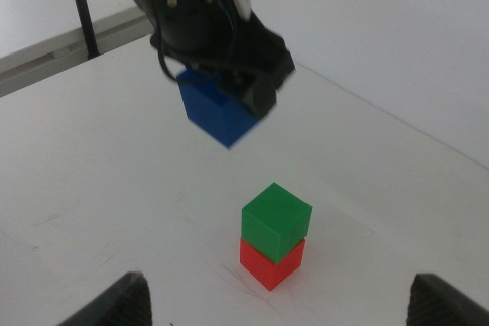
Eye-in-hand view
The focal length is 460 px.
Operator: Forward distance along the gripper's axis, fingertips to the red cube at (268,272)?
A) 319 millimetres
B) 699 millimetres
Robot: A
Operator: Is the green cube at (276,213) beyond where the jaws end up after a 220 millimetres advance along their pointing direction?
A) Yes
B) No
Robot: A
